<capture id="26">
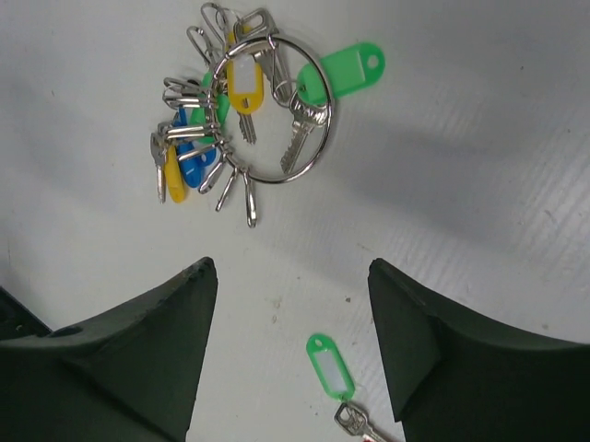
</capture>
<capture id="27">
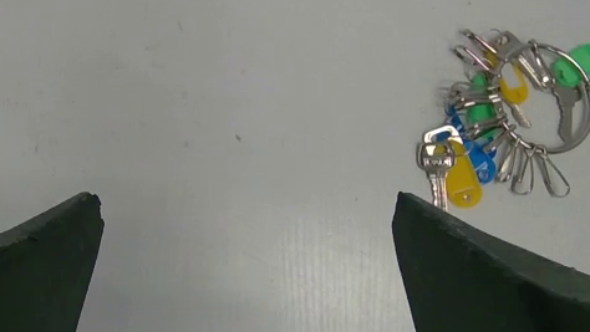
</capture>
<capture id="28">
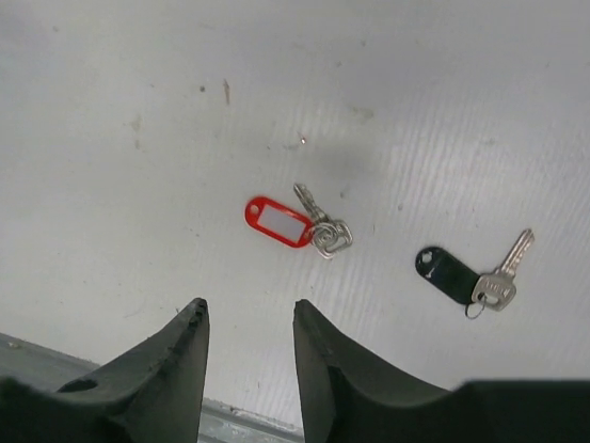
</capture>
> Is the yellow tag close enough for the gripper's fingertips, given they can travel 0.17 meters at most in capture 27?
no
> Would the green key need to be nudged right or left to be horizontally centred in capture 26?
right
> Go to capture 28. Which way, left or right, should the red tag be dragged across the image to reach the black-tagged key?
right
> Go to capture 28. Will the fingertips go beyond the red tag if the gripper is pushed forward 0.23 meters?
yes
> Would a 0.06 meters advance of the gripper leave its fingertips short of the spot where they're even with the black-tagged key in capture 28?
yes
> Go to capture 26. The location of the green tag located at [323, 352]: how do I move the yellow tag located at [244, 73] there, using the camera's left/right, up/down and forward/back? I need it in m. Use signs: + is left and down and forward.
(-0.049, 0.176, 0.025)
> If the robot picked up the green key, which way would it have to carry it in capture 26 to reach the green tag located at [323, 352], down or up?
down
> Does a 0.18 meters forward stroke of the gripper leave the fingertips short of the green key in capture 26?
no
